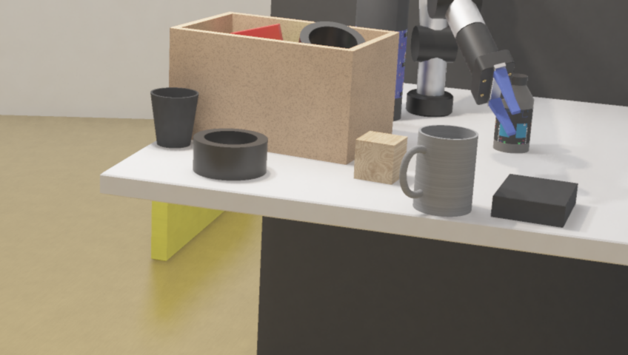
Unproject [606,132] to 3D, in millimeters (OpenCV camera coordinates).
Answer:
(498, -78, 2069)

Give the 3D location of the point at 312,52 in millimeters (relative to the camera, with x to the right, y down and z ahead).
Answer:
(-3, -181, 1766)

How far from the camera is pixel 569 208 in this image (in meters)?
1.597

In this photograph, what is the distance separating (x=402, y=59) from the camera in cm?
204.3

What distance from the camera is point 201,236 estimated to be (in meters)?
3.365

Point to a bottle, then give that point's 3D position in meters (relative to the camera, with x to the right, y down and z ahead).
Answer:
(518, 120), at (0.316, -0.089, 1.885)

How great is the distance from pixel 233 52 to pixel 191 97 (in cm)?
9.2

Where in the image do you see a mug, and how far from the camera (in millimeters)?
(442, 170), 1559 millimeters

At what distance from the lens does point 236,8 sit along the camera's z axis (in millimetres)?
4518

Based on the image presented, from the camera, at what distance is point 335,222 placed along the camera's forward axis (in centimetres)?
160.9

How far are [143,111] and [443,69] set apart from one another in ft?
8.664

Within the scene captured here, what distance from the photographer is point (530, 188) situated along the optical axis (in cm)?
161.7

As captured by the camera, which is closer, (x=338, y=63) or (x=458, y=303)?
(x=338, y=63)

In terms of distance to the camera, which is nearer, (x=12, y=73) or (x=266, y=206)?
(x=266, y=206)

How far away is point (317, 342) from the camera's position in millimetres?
2569

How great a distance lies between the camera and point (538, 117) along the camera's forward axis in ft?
7.052

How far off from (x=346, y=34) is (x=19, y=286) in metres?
1.400

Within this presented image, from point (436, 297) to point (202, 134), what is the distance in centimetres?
90.3

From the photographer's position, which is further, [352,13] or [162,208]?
[162,208]
